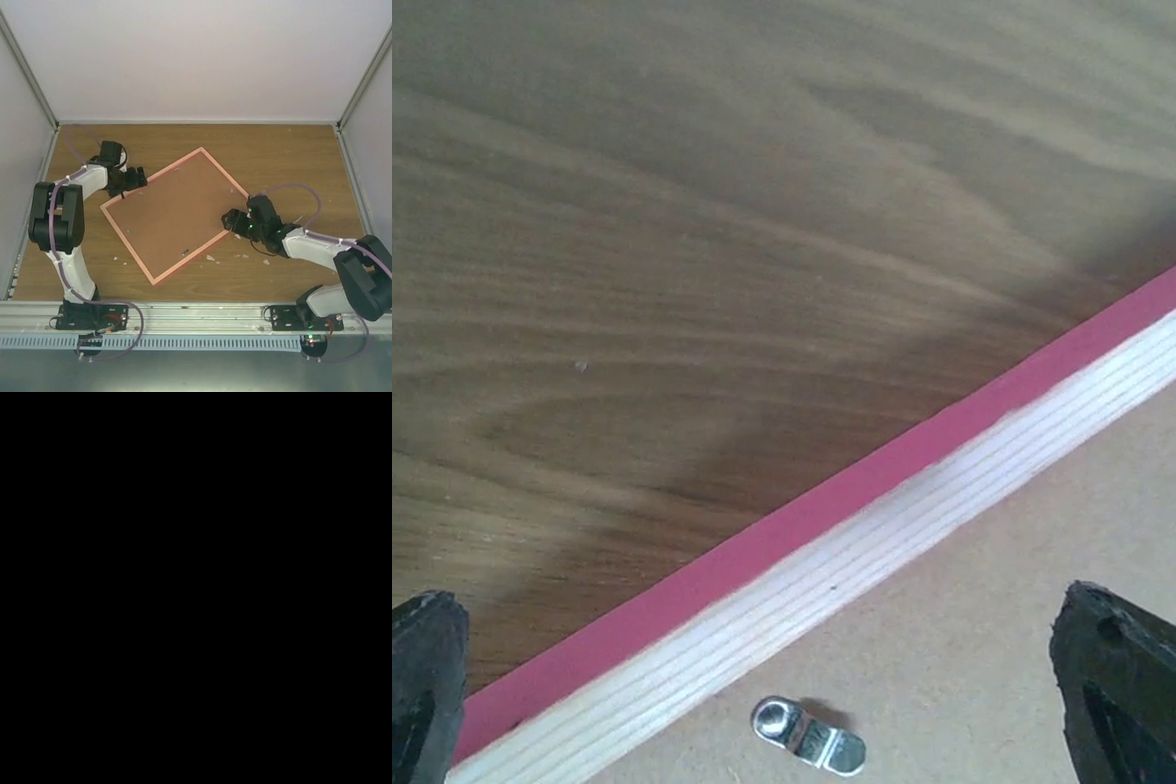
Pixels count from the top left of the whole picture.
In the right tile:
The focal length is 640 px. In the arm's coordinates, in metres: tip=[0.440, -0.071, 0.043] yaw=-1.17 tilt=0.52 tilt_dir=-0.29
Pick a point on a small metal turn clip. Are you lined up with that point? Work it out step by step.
Small metal turn clip: pixel (807, 737)
Going straight down, the gripper lands at: (721, 586)
Offset right in the image: about 0.020 m
Offset up in the image: about -0.039 m
Image right, in the arm's axes = (cos(yaw), sin(yaw)) = (cos(-1.17), sin(-1.17)) = (0.390, -0.921)
Image up, in the arm's axes = (-sin(yaw), cos(yaw)) = (0.921, 0.390)
Move = offset right * image right + offset up * image up = 0.020 * (0.390, -0.921) + (-0.039) * (0.921, 0.390) = (-0.028, -0.034) m
New position = tip + move = (0.440, -0.071) + (-0.028, -0.034) = (0.412, -0.105) m
Length of the move = sqrt((-0.028)^2 + (-0.034)^2) = 0.044 m
Lined up (within 0.02 m)? 0.044 >= 0.02, so no
